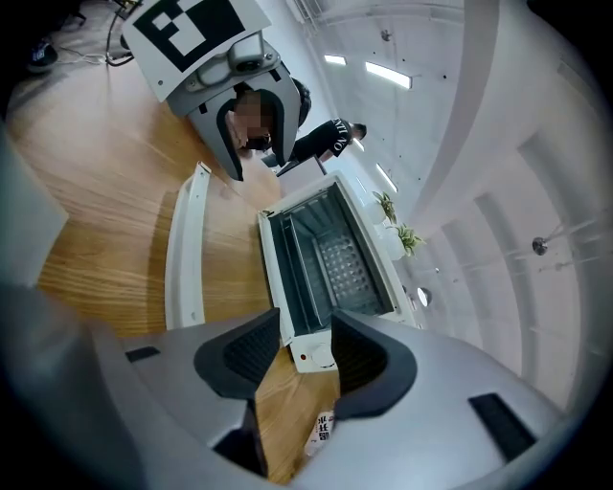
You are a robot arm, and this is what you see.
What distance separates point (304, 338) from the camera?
approx. 10.4 inches
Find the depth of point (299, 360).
approx. 9.7 inches
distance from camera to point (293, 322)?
approx. 11.9 inches
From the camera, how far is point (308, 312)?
approx. 13.0 inches
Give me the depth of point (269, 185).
approx. 23.1 inches
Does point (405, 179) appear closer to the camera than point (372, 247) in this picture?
no
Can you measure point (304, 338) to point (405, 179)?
approx. 196.7 inches
